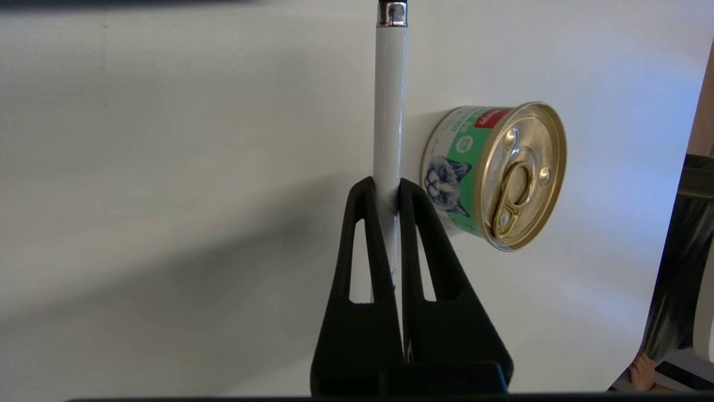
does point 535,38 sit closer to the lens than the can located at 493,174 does no
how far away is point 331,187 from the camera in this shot ~148 mm
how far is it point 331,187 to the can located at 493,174 ~68 mm
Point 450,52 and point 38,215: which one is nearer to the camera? point 38,215
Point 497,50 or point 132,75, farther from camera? point 497,50
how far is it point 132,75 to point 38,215 ~45 mm
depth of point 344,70 ~141 mm
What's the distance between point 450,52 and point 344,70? ~62 mm
